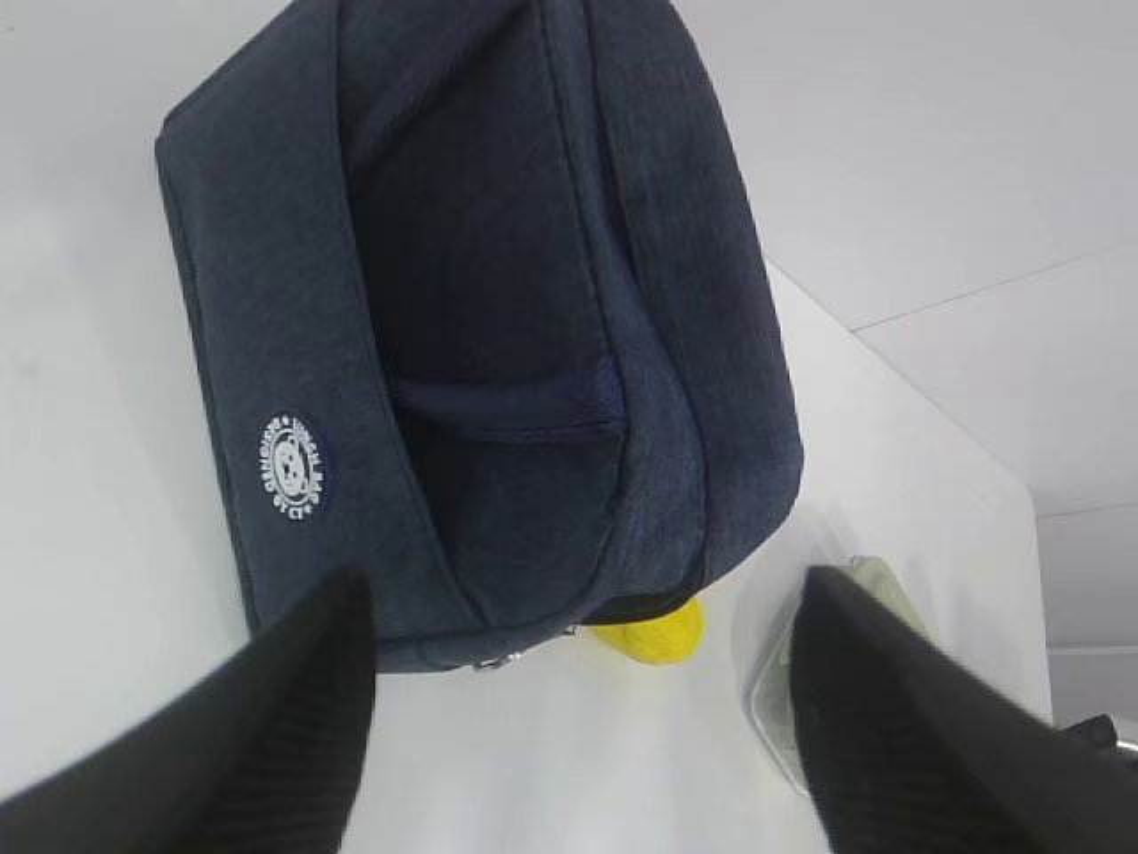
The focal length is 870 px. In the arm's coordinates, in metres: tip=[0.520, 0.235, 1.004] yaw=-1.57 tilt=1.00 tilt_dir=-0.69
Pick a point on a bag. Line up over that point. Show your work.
Bag: pixel (500, 303)
Spot straight below the gripper: (45, 669)
Gap right in the picture ≈ 0.046 m
Gap up in the picture ≈ 0.091 m
Picture right, in the arm's axes = (cos(yaw), sin(yaw)) = (cos(-1.57), sin(-1.57)) = (0.001, -1.000)
Picture up, in the arm's axes = (-sin(yaw), cos(yaw)) = (1.000, 0.001)
Move = gap right × picture right + gap up × picture up = 0.046 × (0.001, -1.000) + 0.091 × (1.000, 0.001) = (0.091, -0.046) m
Goal = tip + move = (0.520, 0.235) + (0.091, -0.046) = (0.611, 0.189) m
Length of the move = √(0.091² + (-0.046)²) = 0.102 m
Lined up before the move (within 0.02 m)? 0.102 ≥ 0.02, so no
